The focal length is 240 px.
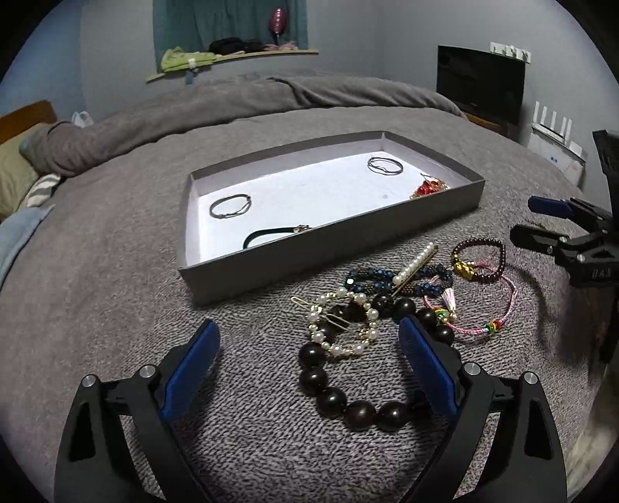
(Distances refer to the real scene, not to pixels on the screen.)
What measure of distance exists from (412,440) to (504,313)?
10.2cm

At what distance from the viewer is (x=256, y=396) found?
10.0 centimetres

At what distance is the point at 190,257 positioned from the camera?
0.529 ft

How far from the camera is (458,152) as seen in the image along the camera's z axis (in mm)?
362

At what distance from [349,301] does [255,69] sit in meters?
2.387

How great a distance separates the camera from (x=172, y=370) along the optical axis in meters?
0.068

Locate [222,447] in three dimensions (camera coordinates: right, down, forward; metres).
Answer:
(-0.039, 0.086, 0.076)

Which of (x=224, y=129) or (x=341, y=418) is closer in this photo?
(x=341, y=418)

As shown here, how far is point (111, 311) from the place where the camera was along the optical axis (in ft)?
0.472

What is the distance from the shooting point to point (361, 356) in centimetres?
11.7

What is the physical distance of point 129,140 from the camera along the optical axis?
540 millimetres

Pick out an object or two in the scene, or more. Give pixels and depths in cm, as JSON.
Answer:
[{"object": "bed", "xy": [116, 270], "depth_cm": 18.2}, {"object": "tray", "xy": [332, 248], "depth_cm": 15.9}]

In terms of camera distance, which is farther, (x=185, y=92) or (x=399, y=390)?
(x=185, y=92)

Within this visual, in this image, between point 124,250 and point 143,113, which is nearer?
point 124,250

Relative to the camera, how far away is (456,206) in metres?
0.194

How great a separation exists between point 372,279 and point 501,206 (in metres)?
0.209

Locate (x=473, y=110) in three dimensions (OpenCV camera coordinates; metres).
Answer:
(1.104, -0.976, 1.090)

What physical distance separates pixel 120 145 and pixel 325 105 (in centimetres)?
70.0
